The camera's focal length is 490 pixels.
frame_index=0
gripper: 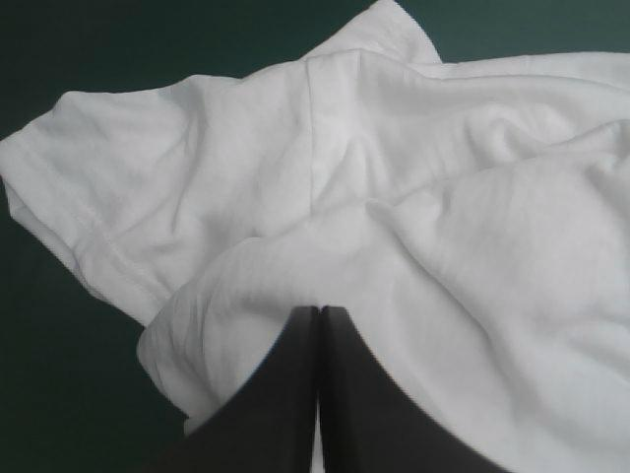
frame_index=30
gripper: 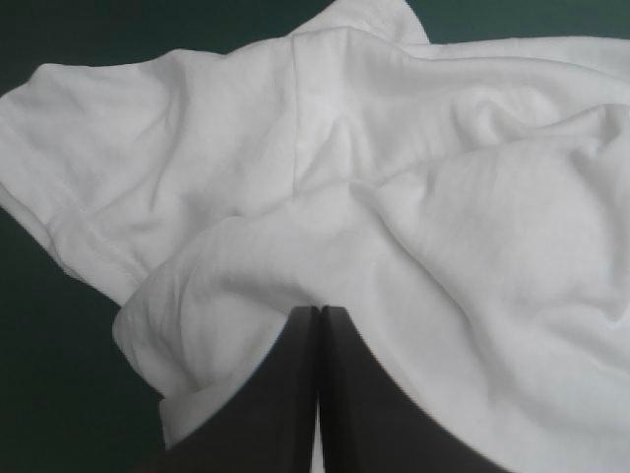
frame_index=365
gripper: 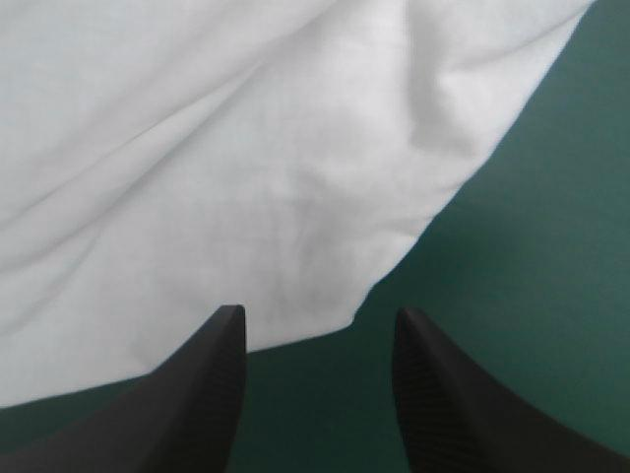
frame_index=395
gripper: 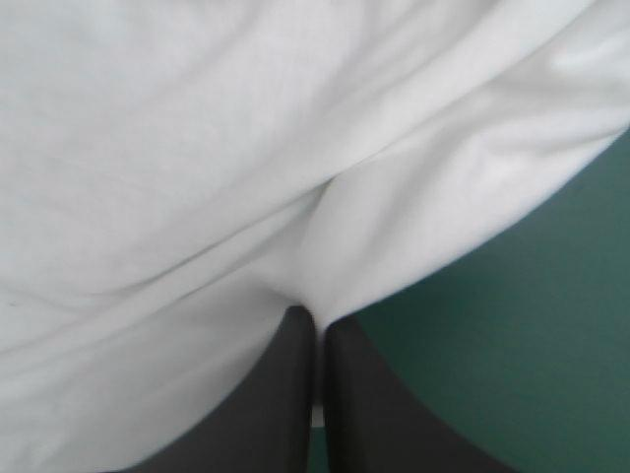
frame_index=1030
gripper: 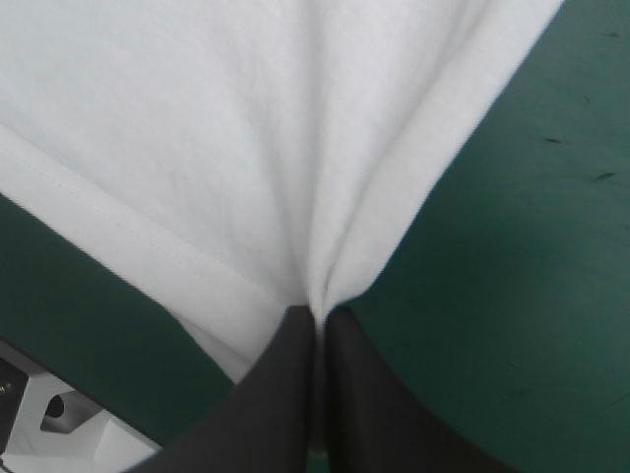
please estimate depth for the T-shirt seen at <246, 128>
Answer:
6.3 inches.
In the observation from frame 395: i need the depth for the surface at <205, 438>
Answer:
2.6 inches.
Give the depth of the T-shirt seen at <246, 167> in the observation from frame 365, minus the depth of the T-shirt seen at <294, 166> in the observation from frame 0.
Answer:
-1.2 inches.
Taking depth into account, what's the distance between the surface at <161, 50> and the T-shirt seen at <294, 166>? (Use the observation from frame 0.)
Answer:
3.7 inches.
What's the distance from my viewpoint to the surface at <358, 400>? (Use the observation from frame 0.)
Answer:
3.1 inches.
